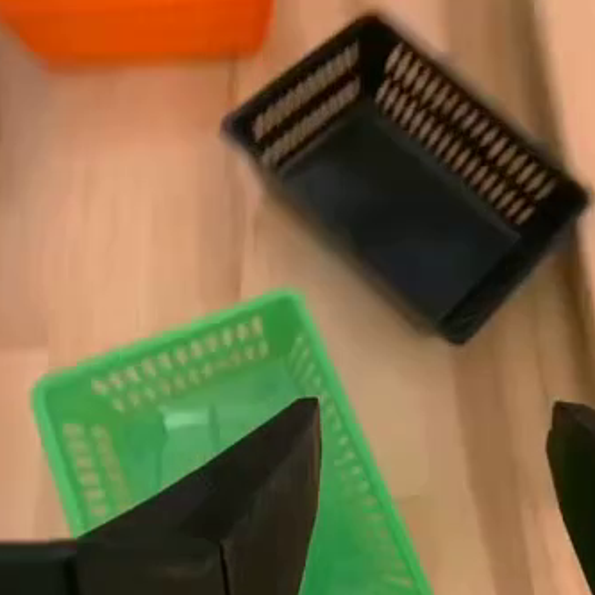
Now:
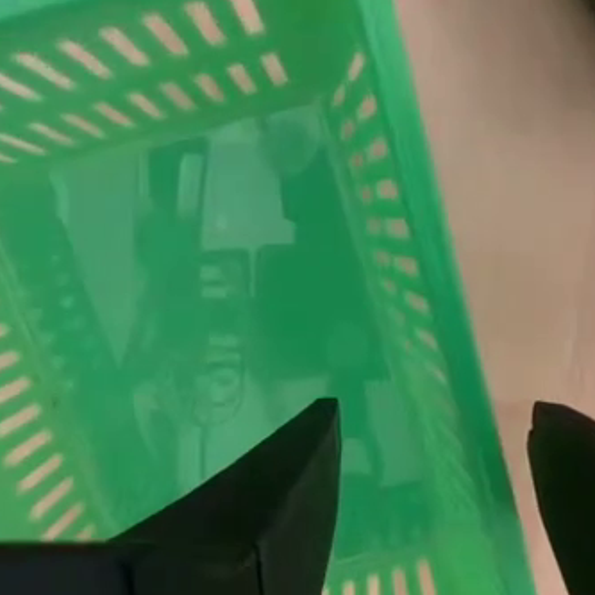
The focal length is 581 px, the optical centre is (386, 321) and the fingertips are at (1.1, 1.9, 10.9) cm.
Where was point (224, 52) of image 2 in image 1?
[244, 343]
